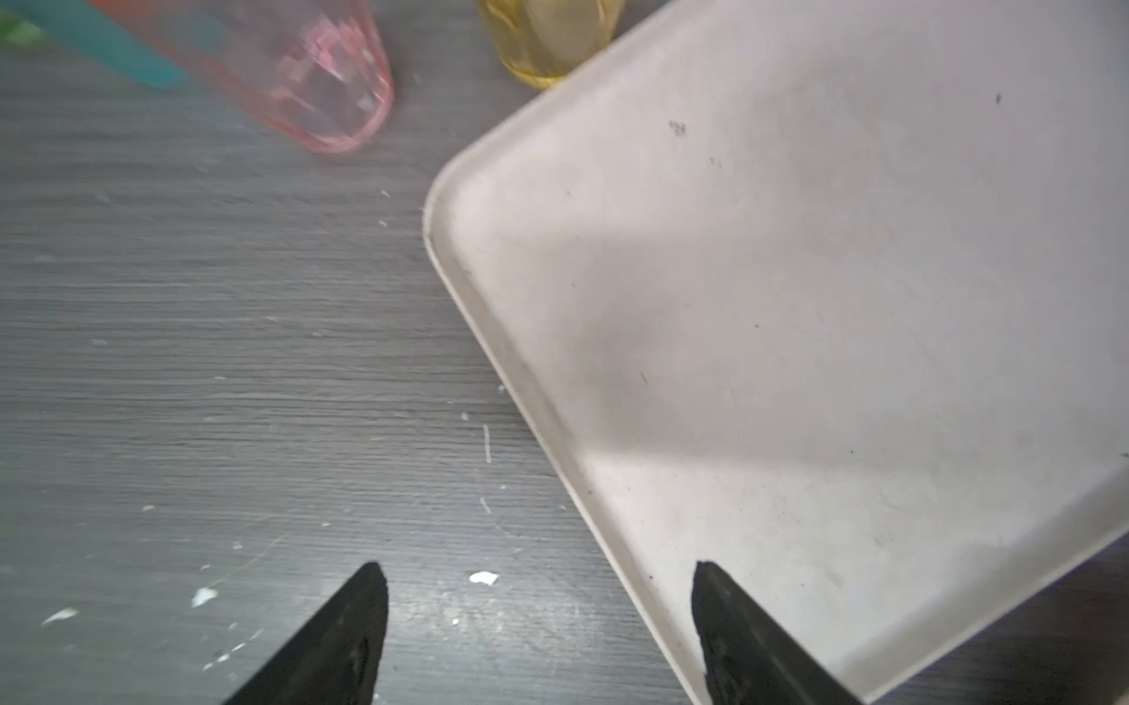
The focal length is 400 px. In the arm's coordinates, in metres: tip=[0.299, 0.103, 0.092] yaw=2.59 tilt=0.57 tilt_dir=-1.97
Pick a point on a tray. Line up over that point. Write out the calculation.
Tray: pixel (782, 251)
Spot straight below the gripper: (568, 497)
Error right in the image ~ 0.096 m
Error up in the image ~ 0.104 m
Image right, in the arm's axes = (cos(yaw), sin(yaw)) = (cos(2.59), sin(2.59)) = (-0.852, 0.524)
Image up, in the arm's axes = (-sin(yaw), cos(yaw)) = (-0.524, -0.852)
Move = error right * image right + error up * image up = 0.096 * (-0.852, 0.524) + 0.104 * (-0.524, -0.852) = (-0.136, -0.038) m
Goal = tip + move = (0.299, 0.103) + (-0.136, -0.038) = (0.163, 0.065) m
Distance to move = sqrt((-0.136)**2 + (-0.038)**2) = 0.141 m
Lined up to begin with (within 0.02 m)? 0.141 >= 0.02, so no
